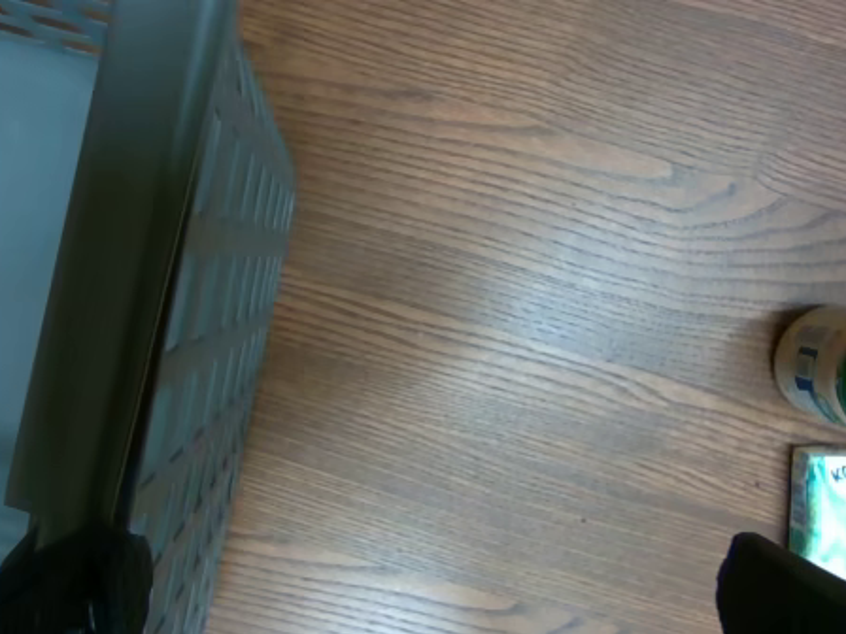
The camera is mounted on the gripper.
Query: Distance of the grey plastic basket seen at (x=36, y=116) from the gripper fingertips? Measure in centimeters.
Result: Estimated at 37 cm.
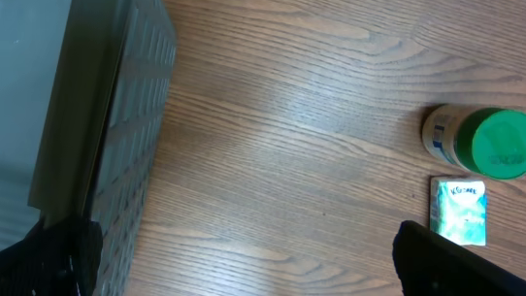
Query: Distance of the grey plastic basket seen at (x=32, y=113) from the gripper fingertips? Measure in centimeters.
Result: Estimated at 36 cm.
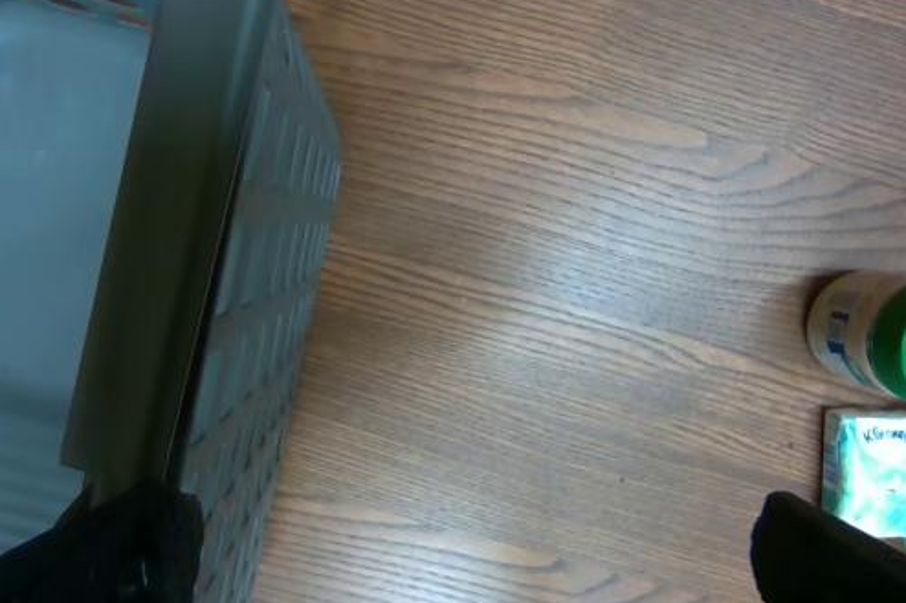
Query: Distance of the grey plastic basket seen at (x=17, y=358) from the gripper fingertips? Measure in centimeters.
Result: Estimated at 38 cm.
